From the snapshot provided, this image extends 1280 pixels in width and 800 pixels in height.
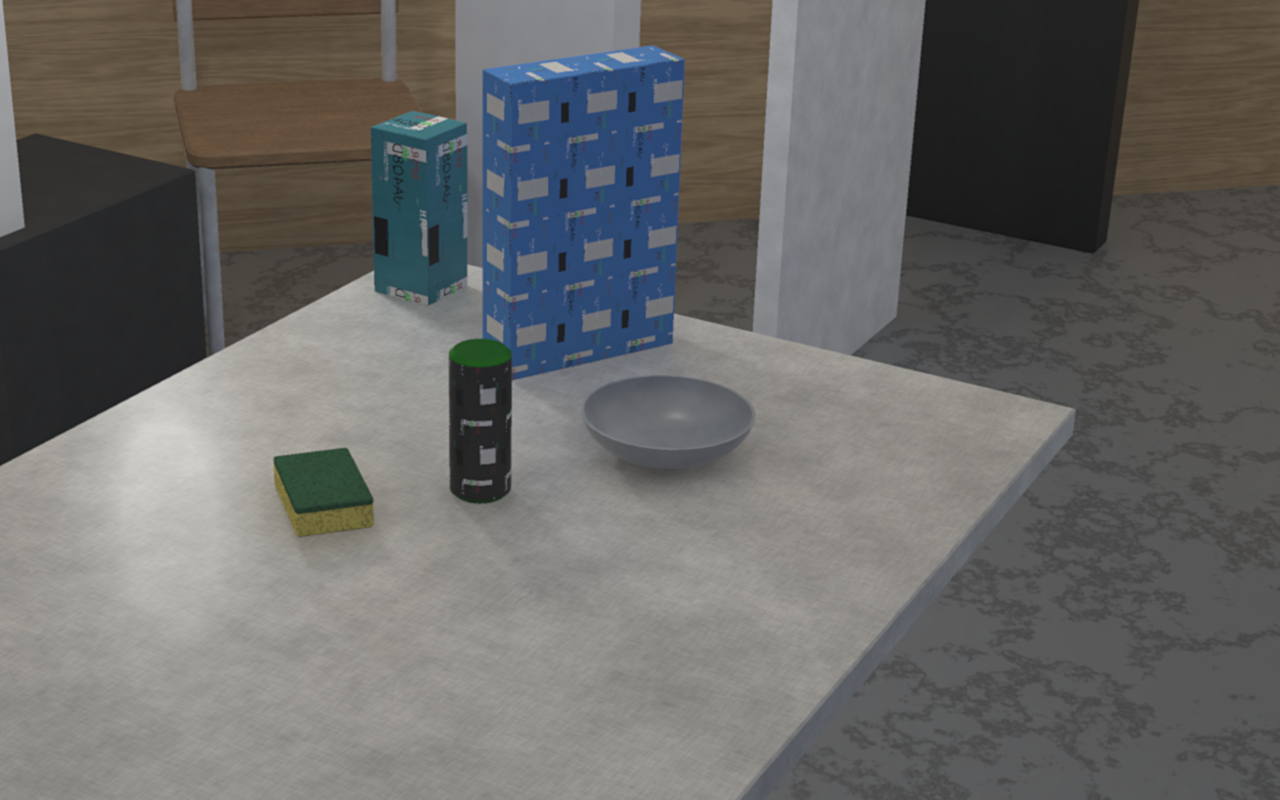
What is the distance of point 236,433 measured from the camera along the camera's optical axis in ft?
6.12

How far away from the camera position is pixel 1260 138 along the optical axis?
496.5 centimetres

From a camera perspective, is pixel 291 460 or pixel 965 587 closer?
pixel 291 460

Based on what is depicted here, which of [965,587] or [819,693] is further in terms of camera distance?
[965,587]

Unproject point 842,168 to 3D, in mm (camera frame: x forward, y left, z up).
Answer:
(3725, -366, 418)

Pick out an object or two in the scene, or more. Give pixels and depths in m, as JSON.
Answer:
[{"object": "box", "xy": [419, 207], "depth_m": 2.111}, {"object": "can", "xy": [480, 420], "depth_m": 1.720}]

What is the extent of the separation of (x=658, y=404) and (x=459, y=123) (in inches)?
16.32

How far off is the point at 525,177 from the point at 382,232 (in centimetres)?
29.1

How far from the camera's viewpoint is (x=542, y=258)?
6.413 feet

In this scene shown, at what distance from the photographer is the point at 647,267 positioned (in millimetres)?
2029

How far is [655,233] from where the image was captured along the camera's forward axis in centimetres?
201.8

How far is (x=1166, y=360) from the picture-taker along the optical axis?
4.03m

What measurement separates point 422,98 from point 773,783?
311.3 cm

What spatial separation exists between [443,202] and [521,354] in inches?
9.22

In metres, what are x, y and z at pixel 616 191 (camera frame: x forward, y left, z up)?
(1.973, 0.022, 0.199)

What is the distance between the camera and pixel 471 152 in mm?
3958

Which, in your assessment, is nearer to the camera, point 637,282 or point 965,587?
point 637,282

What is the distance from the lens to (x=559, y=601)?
5.297 ft
